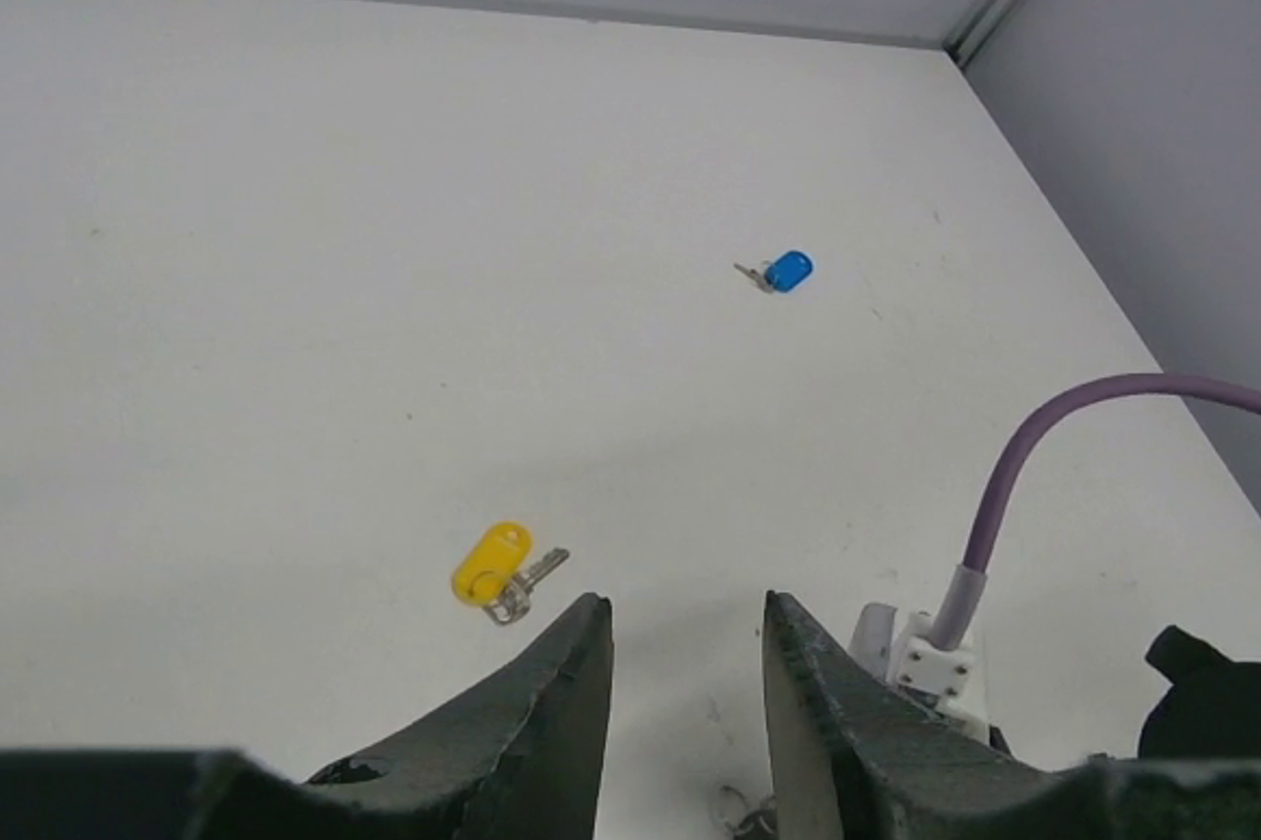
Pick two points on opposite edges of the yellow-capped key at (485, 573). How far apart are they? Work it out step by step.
Actual size ≈ 4.8 cm
Edges: (463, 602), (521, 526)
Size in pixels = sqrt((521 - 463)^2 + (602 - 526)^2) = 96 px
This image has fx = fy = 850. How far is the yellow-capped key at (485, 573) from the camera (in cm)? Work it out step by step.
Distance from the camera = focal length * actual size / size in pixels = 850 * 4.8 / 96 = 42.5 cm
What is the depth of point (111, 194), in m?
0.413
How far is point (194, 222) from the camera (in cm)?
42.4
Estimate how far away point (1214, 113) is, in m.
0.709
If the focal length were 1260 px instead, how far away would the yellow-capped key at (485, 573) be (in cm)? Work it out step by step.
Distance from the camera = focal length * actual size / size in pixels = 1260 * 4.8 / 96 = 63.0 cm
